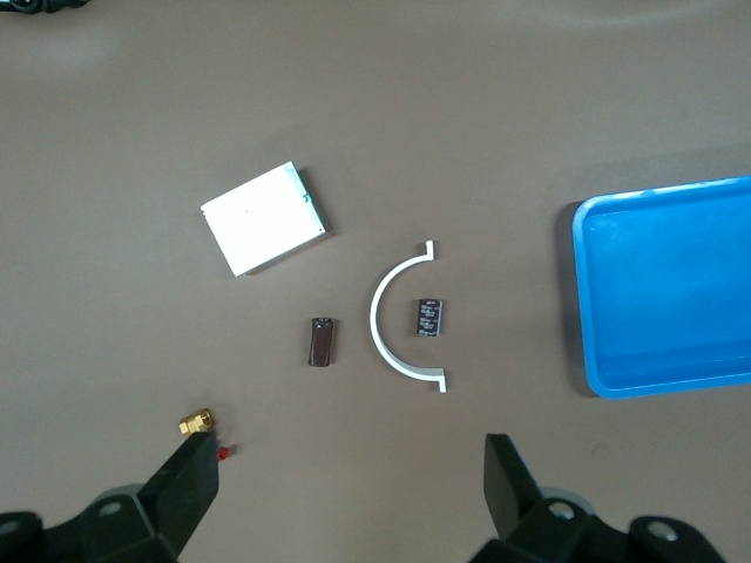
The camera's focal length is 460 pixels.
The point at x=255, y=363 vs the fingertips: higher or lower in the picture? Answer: The point at x=255, y=363 is higher in the picture.
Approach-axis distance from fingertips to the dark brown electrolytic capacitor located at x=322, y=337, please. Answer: 429 millimetres or so.
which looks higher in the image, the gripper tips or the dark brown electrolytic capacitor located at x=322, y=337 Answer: The dark brown electrolytic capacitor located at x=322, y=337 is higher in the image.
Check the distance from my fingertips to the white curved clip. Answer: approx 446 millimetres
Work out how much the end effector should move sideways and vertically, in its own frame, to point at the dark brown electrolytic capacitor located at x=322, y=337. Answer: The gripper should go 65 millimetres left and 42 millimetres down.
